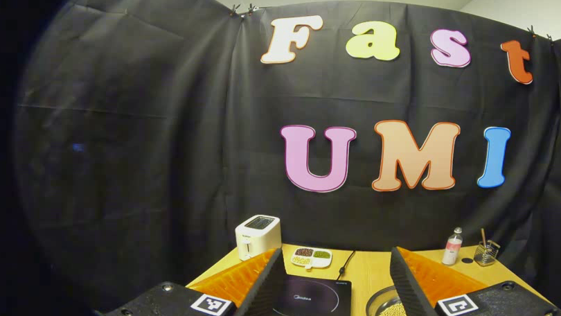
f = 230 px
Prompt: Judge whether the white toaster-like box at (258, 235) lies more than 200 centimetres away from the camera.
Response: no

Prompt: Estimate, in the real 3D scene, the distance from the small bottle at (451, 246) to the white toaster-like box at (258, 235). Report lengths in centimetres. Number only.
Response: 70.4

Prompt: Is the small bottle at (451, 246) less than 20 centimetres out from the lens?
Response: no

